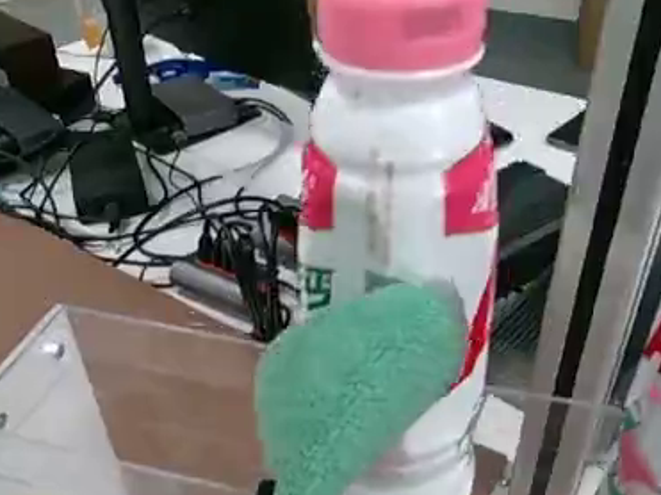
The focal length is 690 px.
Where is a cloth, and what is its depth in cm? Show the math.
Position in the image: (346, 378)
Edge pixels: (259, 363), (380, 456)
Size in pixels = √((380 − 259)² + (456 − 363)²) = 153 px
Real size ≈ 3.5 cm
Distance = focal length × real size / size in pixels = 690 × 3.5 / 153 = 15.8 cm
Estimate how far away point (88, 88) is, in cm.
100.1
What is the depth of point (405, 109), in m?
0.162
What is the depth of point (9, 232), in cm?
76.4
